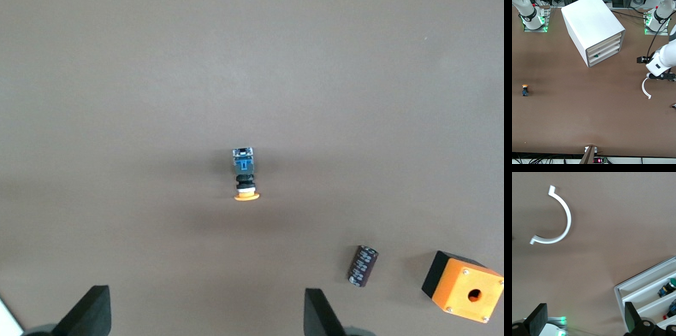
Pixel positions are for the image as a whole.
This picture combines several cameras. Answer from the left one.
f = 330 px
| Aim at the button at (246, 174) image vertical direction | up |
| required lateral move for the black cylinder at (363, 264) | right |
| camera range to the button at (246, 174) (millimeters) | 507 |
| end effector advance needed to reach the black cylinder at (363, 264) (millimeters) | 355 |
